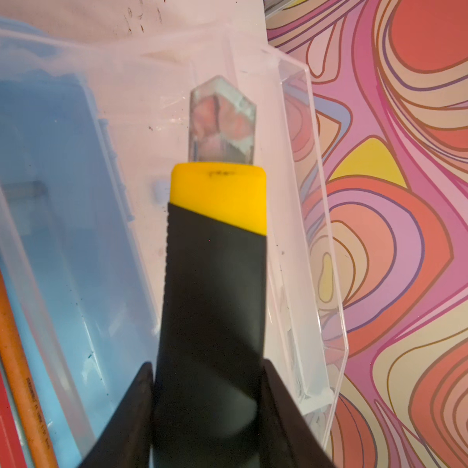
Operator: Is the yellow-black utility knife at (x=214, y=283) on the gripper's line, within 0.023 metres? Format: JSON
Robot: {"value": false}
